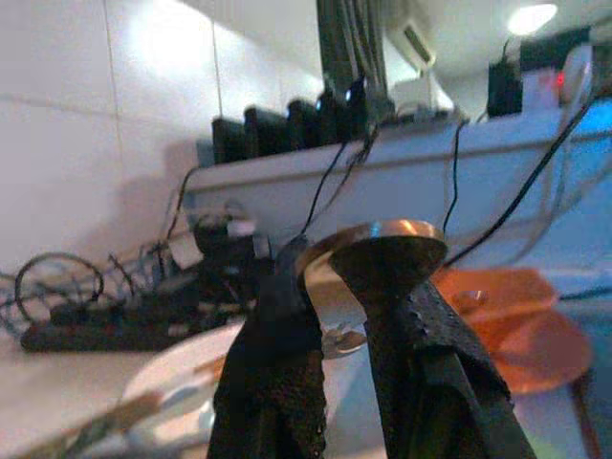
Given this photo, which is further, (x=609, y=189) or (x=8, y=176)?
(x=8, y=176)

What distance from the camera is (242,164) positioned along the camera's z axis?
2.288ft

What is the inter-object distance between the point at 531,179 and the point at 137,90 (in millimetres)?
662

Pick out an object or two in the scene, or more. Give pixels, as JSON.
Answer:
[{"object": "spoon", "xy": [387, 229]}]

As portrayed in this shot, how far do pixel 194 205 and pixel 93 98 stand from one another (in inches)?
10.29

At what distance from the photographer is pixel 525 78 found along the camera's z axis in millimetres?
517

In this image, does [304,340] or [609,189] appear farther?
[609,189]

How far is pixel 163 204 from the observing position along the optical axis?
29.09 inches

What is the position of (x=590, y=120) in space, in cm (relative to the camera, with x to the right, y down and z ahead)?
(32.1, -12.5, 43.3)

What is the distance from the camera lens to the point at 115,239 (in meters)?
0.651

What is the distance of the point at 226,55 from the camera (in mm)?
923

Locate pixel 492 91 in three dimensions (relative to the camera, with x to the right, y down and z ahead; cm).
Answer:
(26.3, -19.7, 54.2)

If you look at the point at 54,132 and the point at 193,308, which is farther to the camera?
the point at 54,132

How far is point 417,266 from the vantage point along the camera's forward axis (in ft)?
0.231

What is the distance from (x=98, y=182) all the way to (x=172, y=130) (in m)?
0.199

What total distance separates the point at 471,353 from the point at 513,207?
41.4 cm

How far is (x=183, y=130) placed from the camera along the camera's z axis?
79.5cm

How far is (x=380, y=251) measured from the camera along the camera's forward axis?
6.8 cm
